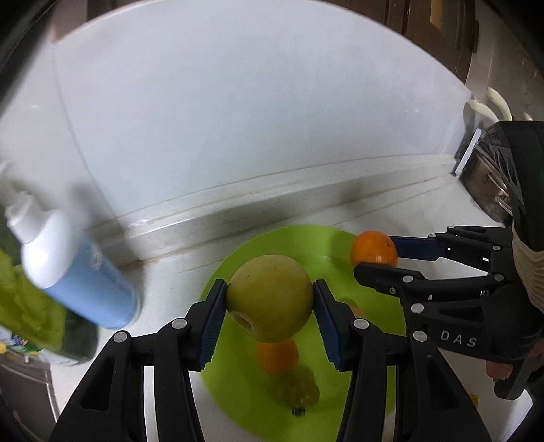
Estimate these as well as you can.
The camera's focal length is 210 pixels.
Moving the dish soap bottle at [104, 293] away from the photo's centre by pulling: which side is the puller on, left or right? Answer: left
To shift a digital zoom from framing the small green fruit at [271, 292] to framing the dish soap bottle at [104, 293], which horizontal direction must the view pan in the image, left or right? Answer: left
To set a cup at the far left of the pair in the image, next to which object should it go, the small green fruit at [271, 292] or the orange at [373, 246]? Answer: the small green fruit
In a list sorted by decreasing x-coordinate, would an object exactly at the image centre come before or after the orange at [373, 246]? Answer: after
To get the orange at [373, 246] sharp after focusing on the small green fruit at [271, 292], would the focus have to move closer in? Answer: no
